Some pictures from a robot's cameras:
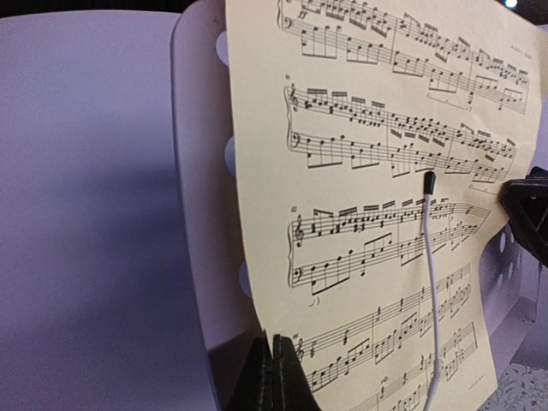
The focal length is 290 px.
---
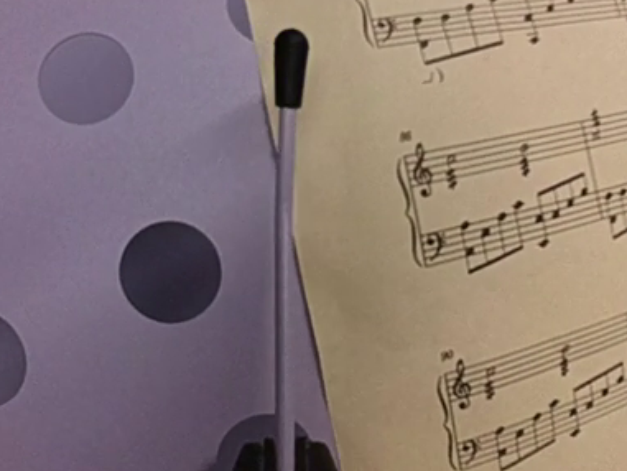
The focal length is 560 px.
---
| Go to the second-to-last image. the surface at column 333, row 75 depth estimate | 11.0cm. |
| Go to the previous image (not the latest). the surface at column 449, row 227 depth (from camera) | 15.4cm. |
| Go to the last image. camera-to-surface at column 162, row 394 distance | 9.9cm. |
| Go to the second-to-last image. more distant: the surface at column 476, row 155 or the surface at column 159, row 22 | The surface at column 159, row 22. |
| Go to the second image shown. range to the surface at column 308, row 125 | 10.7cm. |
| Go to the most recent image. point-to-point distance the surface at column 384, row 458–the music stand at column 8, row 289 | 8.0cm. |
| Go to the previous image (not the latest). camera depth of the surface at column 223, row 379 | 9.6cm. |
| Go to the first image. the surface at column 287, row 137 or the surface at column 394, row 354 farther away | The surface at column 394, row 354. |
